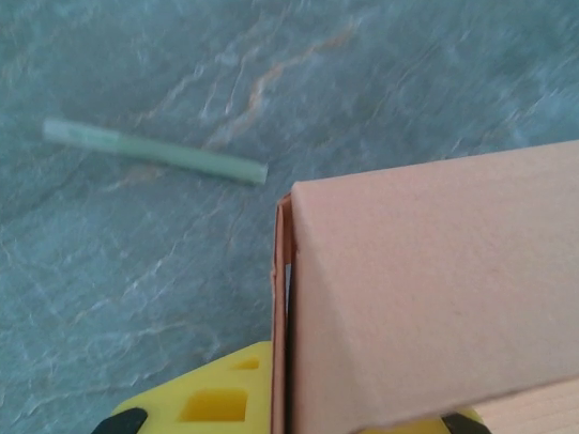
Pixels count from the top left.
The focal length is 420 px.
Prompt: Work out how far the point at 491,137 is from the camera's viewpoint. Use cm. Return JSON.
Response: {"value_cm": 25.6}

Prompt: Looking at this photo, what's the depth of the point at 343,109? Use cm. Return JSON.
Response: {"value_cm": 24.7}

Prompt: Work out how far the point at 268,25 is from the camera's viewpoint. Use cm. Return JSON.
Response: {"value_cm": 24.9}

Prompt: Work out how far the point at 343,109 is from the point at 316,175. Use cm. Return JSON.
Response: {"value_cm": 4.4}

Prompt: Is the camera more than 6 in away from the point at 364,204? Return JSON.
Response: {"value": false}

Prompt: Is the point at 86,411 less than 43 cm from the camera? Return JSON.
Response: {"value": true}

